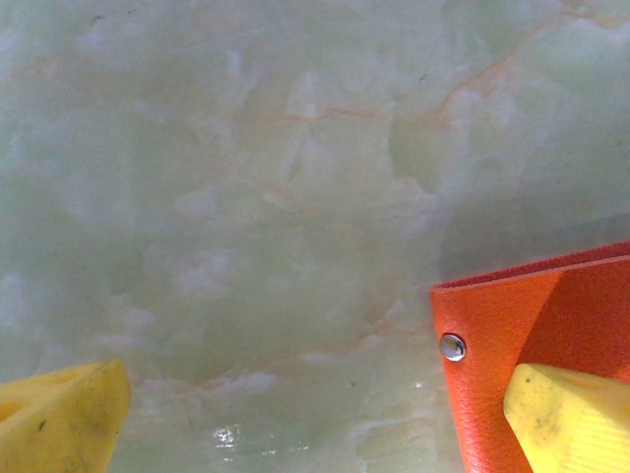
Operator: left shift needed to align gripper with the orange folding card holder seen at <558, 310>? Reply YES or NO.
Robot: NO
